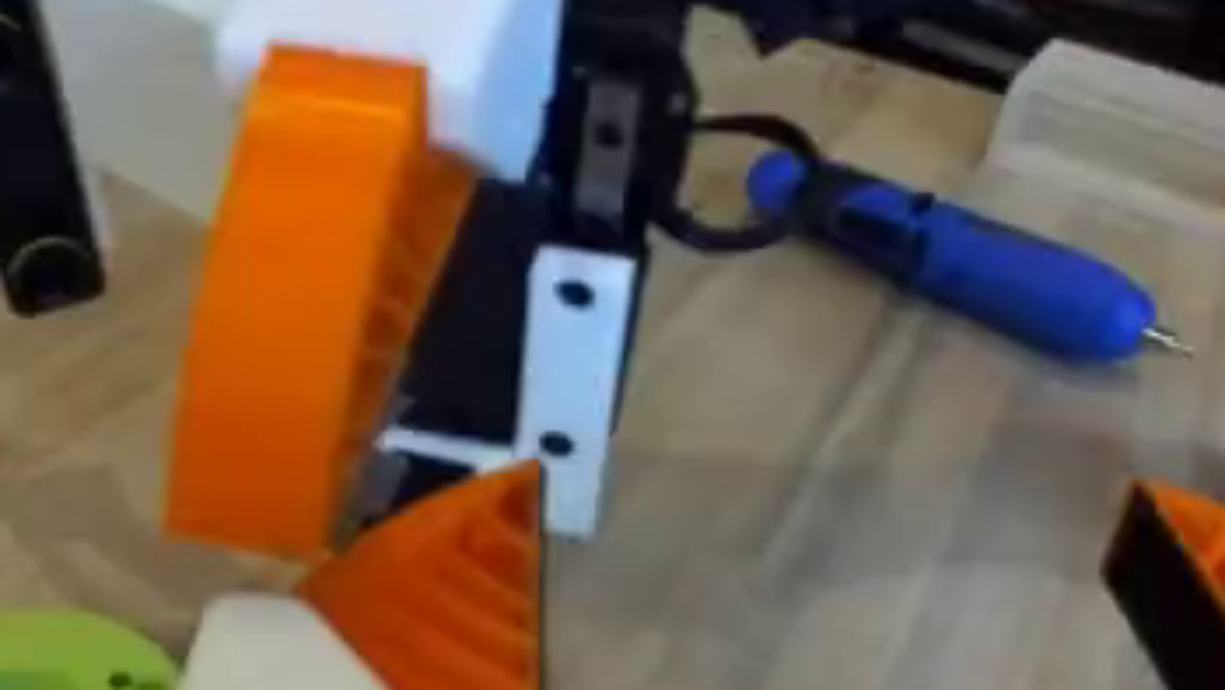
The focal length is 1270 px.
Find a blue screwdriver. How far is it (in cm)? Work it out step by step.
Pixel: (1002, 274)
Edges: (751, 177), (1186, 351)
Size in pixels = √((1186 − 751)² + (351 − 177)²) = 469 px
Actual size ≈ 22.4 cm
Distance from the camera = focal length × actual size ÷ size in pixels = 1270 × 22.4 ÷ 469 = 60.7 cm
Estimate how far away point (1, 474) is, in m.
0.418
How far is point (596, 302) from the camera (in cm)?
23.5
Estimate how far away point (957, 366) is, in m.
0.565
